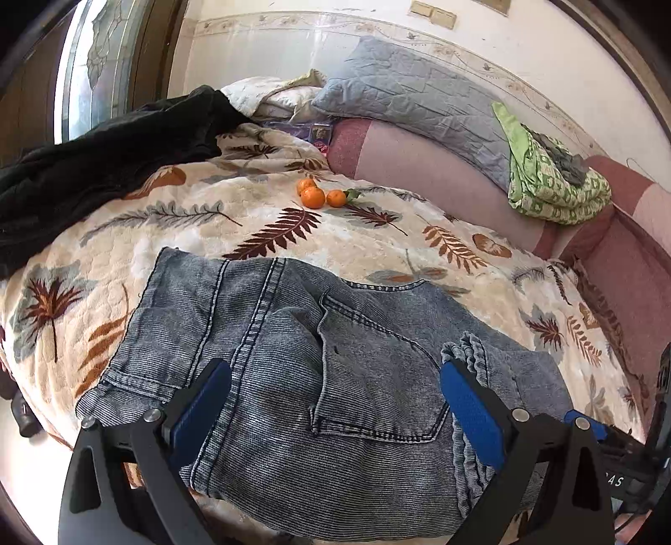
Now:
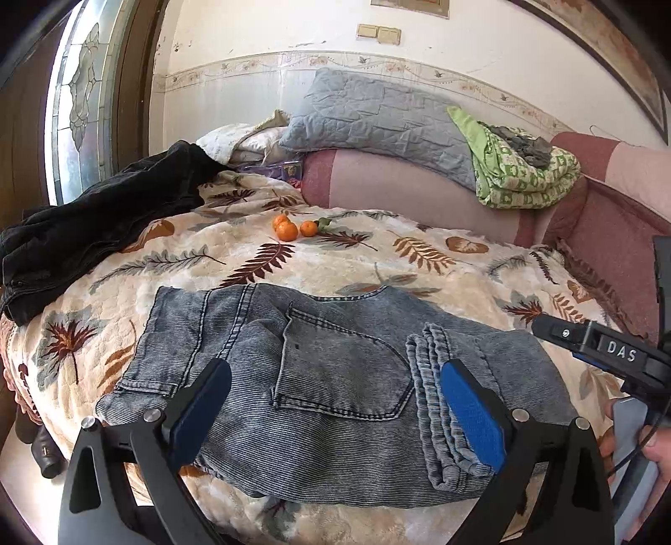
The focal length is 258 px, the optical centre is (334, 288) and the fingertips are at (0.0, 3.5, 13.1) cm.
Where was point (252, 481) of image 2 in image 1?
[283, 523]
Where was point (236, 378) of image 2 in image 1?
[263, 391]
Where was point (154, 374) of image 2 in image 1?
[150, 368]
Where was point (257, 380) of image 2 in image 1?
[292, 397]
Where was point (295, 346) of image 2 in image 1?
[334, 349]
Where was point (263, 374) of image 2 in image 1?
[299, 390]
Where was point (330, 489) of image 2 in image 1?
[368, 525]
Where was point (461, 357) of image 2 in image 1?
[497, 377]
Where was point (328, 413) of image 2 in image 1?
[370, 437]
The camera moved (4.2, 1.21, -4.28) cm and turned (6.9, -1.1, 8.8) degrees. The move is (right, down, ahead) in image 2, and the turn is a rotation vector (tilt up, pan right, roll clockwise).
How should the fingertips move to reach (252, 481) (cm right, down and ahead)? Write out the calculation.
In image 1: (283, 523)
Lens distortion: too large to triangulate
Depth ≈ 11.1 cm
Right of the camera ≈ -4.7 cm
Down from the camera ≈ 11.0 cm
From the fingertips = (right, down, depth) − fingertips = (-4.7, 11.0, 11.1) − (0.0, 3.5, 13.1) = (-4.7, 7.5, -2.0) cm
If I closed now, would that point be between the fingertips? no
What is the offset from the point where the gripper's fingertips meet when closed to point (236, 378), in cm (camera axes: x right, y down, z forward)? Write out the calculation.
In image 1: (263, 391)
Lens distortion: small
Corrected for the turn = (263, 391) rotated by (-6.9, 1.1, -8.8) degrees = (284, 438)
Shift in y = 438 − 378 = 60 px
Pixels from centre = 438 − 288 = 150 px
Depth = (focal length × move down − pixels from centre × move ahead) / shift = (258 × 1.21 − 150 × (-4.28)) / 60 = (312.18 − (-642)) / 60 = 954.18 / 60 = 15.9 cm
Right of the camera ≈ -6.6 cm
Down from the camera ≈ 6.1 cm
From the fingertips = (right, down, depth) − fingertips = (-6.6, 6.1, 15.9) − (0.0, 3.5, 13.1) = (-6.6, 2.6, 2.8) cm
If I closed now, would that point be between the fingertips? no
